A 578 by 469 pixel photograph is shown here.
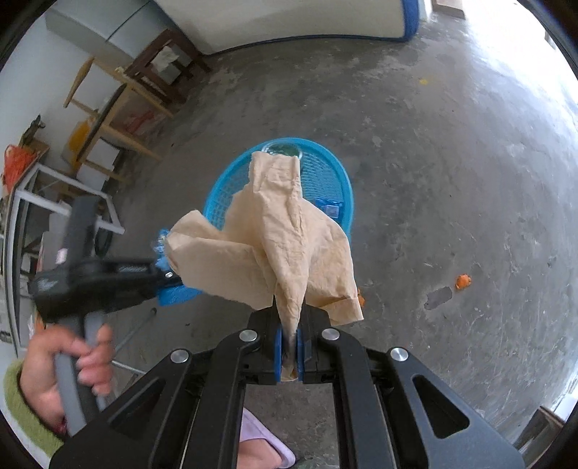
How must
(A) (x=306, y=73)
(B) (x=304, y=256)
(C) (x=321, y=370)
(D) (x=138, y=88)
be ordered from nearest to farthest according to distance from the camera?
(C) (x=321, y=370)
(B) (x=304, y=256)
(A) (x=306, y=73)
(D) (x=138, y=88)

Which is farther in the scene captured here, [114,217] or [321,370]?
[114,217]

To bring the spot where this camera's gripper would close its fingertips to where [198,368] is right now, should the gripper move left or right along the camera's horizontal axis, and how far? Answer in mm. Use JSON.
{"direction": "left", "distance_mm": 33}

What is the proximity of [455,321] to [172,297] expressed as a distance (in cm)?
47.7

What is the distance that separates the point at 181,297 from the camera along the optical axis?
228mm

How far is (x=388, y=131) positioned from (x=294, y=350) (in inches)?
22.10

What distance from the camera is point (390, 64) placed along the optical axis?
51.4 cm

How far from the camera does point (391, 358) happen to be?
6.4cm

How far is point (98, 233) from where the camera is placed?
1154 millimetres

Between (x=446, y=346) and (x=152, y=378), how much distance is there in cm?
47.1

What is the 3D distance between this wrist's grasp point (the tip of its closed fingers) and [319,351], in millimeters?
57

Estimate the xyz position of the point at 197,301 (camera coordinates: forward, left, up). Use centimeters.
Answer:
(61.0, 26.5, -18.7)

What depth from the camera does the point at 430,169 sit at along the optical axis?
40.8 centimetres

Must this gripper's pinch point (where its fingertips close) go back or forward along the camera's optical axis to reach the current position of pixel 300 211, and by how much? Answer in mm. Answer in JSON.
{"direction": "back", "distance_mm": 19}

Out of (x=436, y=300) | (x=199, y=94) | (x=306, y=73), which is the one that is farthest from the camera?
(x=199, y=94)

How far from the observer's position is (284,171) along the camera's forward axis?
12.0 cm

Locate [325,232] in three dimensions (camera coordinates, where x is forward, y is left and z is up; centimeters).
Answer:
(12.9, -2.3, 0.3)

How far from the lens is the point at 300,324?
0.289ft

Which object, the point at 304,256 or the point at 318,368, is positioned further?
the point at 304,256

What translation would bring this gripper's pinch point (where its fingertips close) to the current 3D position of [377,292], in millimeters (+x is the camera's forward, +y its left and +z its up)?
(278, -181, -71)

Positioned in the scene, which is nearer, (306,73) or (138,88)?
(306,73)

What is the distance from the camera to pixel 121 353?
78.2 cm

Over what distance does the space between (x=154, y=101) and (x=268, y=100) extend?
2.356ft

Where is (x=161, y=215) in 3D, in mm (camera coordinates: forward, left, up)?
(814, 514, 94)

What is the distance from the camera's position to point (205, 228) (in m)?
0.144

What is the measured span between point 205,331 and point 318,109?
2.412 ft

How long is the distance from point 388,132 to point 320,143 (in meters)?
0.182
